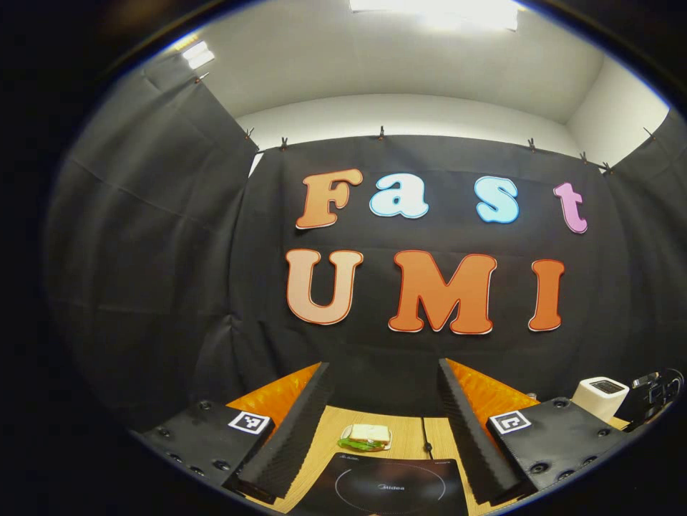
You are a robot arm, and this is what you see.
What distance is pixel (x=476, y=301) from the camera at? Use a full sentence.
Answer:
The camera is separated from pixel (x=476, y=301) by 0.587 meters.
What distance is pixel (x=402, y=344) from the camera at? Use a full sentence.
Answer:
The camera is separated from pixel (x=402, y=344) by 0.637 meters.
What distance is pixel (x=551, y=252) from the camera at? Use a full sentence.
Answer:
The camera is separated from pixel (x=551, y=252) by 0.523 meters.
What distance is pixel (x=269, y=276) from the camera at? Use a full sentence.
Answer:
The camera is separated from pixel (x=269, y=276) by 0.841 meters.
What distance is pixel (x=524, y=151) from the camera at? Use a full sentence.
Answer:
The camera is separated from pixel (x=524, y=151) by 0.648 meters.
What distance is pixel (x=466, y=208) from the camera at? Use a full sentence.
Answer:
The camera is separated from pixel (x=466, y=208) by 0.668 meters.
